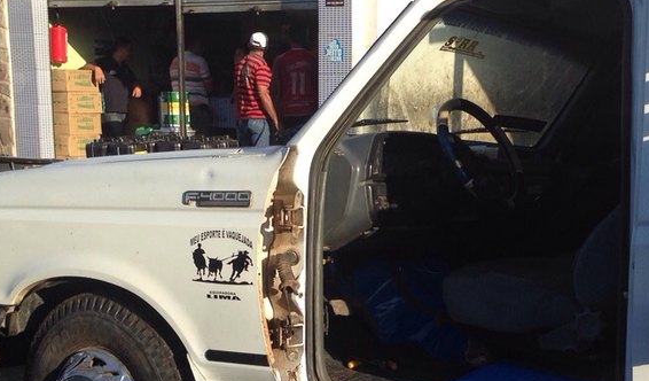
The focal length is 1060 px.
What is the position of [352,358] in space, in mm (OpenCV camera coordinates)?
(106, 632, 3962)

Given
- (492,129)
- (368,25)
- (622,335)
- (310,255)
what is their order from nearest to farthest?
(622,335), (310,255), (492,129), (368,25)

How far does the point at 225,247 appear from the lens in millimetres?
3500

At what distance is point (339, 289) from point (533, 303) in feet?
2.50

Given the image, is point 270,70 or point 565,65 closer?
point 565,65

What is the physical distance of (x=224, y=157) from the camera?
3.64 m

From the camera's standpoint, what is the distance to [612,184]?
13.5 ft

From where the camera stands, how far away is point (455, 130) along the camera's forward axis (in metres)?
4.22

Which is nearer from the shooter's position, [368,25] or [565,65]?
[565,65]

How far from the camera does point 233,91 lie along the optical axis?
42.0 ft

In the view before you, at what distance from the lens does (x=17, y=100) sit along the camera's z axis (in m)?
12.5

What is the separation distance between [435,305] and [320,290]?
722 mm

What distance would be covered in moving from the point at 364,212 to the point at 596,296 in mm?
988

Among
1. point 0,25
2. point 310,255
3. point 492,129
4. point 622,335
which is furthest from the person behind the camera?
point 0,25

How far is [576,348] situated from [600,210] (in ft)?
2.74

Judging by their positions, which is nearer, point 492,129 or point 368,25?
point 492,129

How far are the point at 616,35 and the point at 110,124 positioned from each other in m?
8.13

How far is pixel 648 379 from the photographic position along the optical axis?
9.24 feet

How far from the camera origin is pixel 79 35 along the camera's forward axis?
1317cm

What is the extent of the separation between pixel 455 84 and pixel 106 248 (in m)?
1.45

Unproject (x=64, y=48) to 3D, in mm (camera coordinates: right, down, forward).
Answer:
(-2938, -1608, 12547)

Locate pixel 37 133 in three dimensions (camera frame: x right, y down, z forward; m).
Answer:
(-3.23, -0.63, 12.45)

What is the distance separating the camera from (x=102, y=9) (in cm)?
1301
